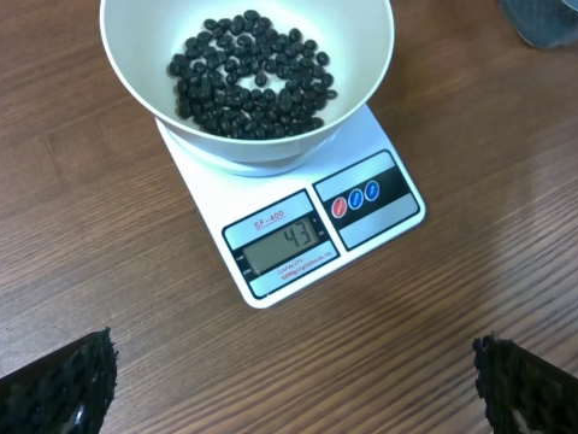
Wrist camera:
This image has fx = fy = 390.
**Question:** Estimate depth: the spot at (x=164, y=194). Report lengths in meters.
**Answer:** 0.297

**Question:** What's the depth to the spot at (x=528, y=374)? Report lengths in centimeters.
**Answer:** 7.9

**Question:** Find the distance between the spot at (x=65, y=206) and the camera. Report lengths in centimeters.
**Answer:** 28.9

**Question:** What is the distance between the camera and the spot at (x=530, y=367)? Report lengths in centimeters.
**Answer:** 7.9

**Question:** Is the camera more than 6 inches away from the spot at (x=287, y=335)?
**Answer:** yes

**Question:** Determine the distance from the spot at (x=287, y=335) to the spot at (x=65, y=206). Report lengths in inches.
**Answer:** 7.3

